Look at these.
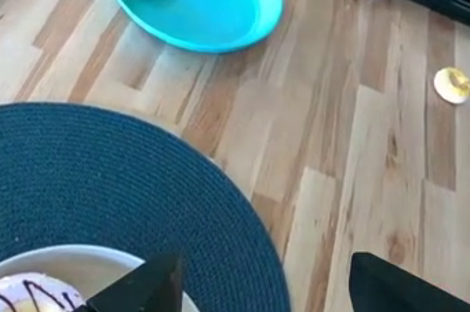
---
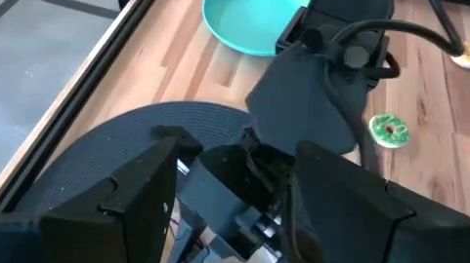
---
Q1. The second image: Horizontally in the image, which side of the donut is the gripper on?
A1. left

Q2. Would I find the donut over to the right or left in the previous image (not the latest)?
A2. left

